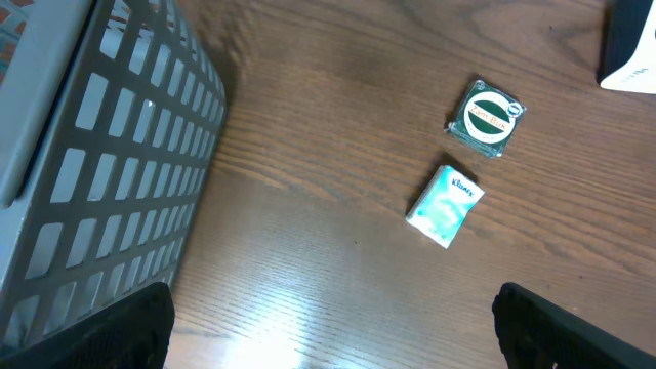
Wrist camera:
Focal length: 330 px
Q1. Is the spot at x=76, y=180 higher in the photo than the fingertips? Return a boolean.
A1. True.

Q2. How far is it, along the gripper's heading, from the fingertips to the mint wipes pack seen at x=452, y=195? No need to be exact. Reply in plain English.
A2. Roughly 24 cm.

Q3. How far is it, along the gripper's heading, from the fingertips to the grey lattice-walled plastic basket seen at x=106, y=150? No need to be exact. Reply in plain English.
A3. Roughly 10 cm.

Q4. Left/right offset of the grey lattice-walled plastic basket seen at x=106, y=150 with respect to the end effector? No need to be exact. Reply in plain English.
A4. It's 12 cm left.

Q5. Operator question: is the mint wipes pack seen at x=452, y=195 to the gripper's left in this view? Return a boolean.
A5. false

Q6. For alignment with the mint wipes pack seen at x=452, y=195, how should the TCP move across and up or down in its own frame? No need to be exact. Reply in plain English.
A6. Shift 13 cm right and 9 cm down.

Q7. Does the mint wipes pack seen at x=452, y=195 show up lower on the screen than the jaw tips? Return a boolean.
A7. False.

